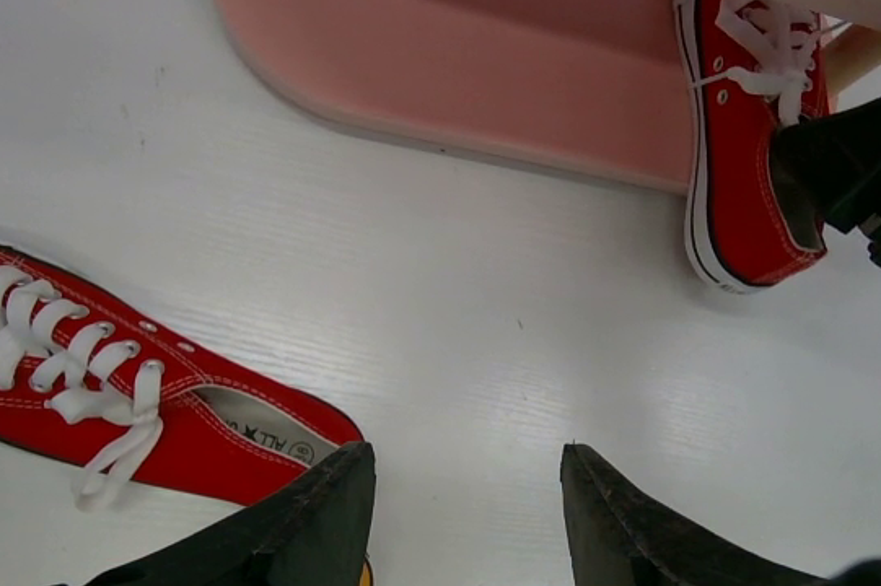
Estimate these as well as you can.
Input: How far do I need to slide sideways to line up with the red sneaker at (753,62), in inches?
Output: 5.8in right
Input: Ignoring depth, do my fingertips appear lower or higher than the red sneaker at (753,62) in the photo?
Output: lower
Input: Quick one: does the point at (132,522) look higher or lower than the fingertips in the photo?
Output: lower
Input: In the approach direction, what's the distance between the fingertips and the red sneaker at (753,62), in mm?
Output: around 266mm
